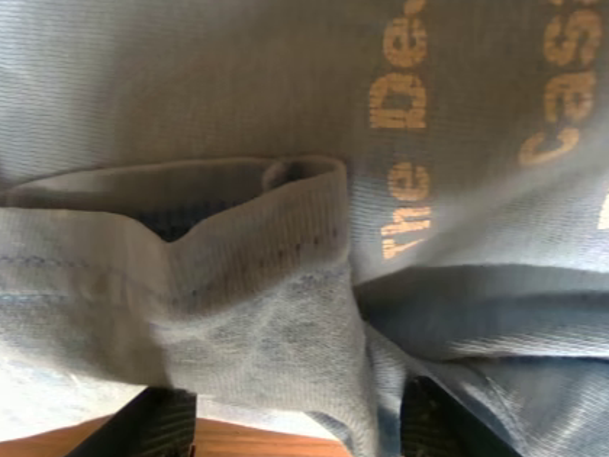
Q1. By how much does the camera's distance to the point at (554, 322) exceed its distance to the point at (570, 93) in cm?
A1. 4.0

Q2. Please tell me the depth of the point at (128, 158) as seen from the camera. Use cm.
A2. 8.6

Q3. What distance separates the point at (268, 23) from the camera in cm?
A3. 7.0

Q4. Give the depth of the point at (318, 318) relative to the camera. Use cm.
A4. 8.3

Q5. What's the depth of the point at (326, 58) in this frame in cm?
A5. 6.9

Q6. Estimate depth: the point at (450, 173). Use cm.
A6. 7.1

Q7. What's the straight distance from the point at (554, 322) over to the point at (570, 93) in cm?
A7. 5.8

